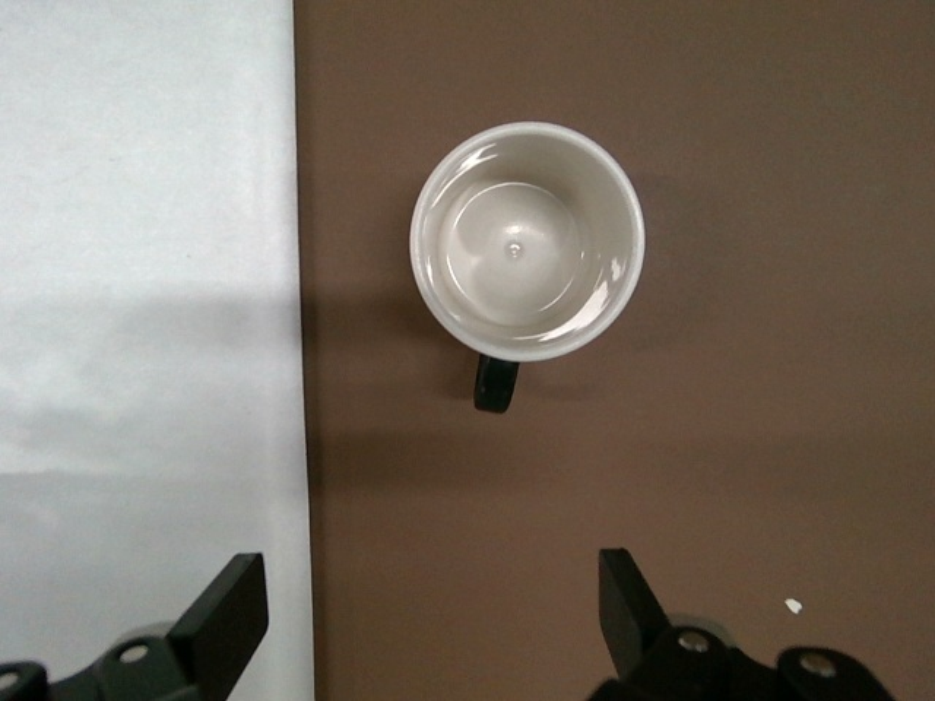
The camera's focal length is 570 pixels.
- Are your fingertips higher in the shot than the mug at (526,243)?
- Nope
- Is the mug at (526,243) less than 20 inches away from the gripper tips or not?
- Yep
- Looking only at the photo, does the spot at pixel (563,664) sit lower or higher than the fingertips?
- Lower
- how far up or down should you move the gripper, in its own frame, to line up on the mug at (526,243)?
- Up by 4.0 inches
